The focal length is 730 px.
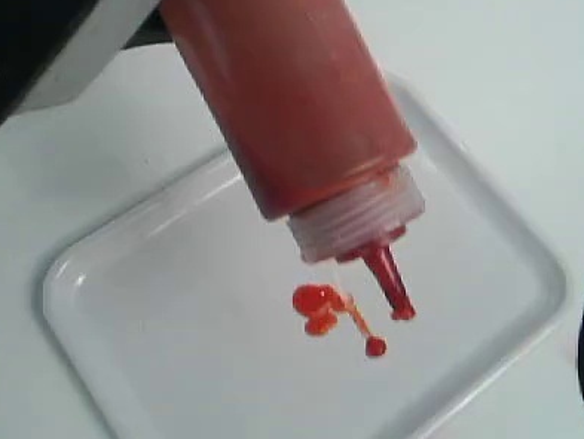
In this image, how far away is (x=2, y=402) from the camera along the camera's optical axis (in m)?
0.395

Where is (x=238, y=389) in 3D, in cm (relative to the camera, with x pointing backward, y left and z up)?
(-40.9, 2.9, -9.1)

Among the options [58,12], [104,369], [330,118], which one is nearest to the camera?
[58,12]

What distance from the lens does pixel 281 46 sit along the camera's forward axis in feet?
0.736

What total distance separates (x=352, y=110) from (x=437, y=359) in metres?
0.238

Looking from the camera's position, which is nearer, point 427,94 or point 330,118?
point 330,118

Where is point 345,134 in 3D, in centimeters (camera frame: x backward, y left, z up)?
(-22.5, -1.7, 2.6)

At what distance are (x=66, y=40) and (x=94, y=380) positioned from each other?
0.259 meters

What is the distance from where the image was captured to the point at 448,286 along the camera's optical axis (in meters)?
0.439

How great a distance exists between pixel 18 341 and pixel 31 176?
0.096 metres

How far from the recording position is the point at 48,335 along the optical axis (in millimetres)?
408

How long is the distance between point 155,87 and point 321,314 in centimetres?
17.6

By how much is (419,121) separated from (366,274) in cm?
10.8

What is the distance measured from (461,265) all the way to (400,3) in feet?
0.610

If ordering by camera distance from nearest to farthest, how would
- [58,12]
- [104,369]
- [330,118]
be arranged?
[58,12] → [330,118] → [104,369]

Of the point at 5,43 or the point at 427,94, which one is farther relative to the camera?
the point at 427,94

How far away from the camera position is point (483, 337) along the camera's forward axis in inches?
17.09

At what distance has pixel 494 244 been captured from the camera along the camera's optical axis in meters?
0.451

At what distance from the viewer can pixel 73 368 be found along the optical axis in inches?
15.93

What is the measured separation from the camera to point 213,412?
0.405 m

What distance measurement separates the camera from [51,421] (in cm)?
39.6

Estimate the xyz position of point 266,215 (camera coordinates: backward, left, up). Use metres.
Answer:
(-0.241, 0.008, 0.001)

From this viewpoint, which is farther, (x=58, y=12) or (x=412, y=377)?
(x=412, y=377)
